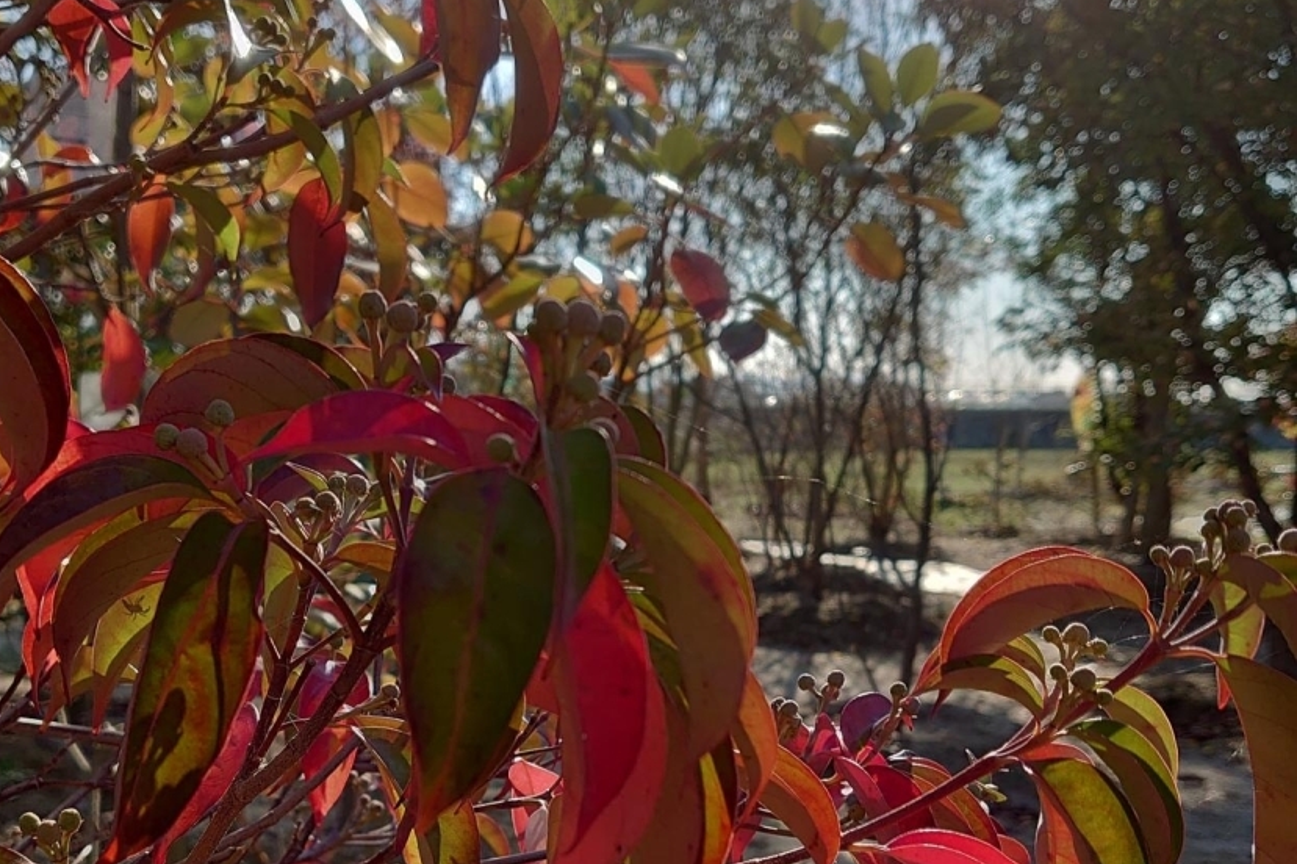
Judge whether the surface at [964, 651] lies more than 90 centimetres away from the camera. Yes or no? no
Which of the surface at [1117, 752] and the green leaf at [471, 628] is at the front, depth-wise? the green leaf at [471, 628]
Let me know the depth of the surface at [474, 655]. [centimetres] 32.2 centimetres
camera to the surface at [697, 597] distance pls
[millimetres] 334 millimetres
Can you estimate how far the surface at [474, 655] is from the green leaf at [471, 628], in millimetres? 5 millimetres
